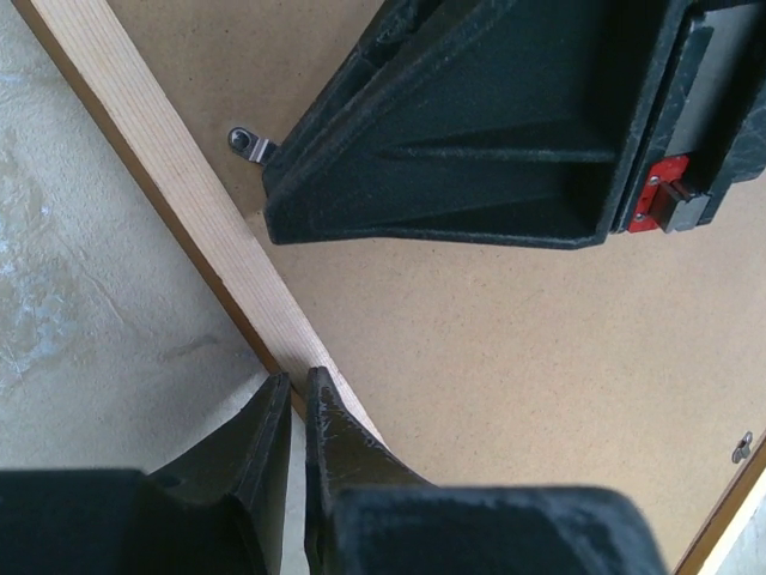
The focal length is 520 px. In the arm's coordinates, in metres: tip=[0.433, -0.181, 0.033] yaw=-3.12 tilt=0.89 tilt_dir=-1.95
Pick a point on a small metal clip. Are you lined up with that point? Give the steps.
Small metal clip: at (250, 146)
Going straight down, the gripper lands at: (276, 368)
Gap right in the image ≈ -0.013 m
Gap up in the image ≈ 0.066 m
Image right, in the arm's axes = (cos(yaw), sin(yaw)) = (cos(-3.12), sin(-3.12)) = (-1.000, -0.022)
Image up, in the arm's axes = (-sin(yaw), cos(yaw)) = (0.022, -1.000)
Move = gap right * image right + gap up * image up = -0.013 * (-1.000, -0.022) + 0.066 * (0.022, -1.000) = (0.014, -0.066) m
Target = tip + move = (0.433, -0.181) + (0.014, -0.066) = (0.447, -0.247) m
Length of the move = sqrt(0.014^2 + (-0.066)^2) = 0.067 m
Lined up (within 0.02 m)? 0.067 >= 0.02, so no
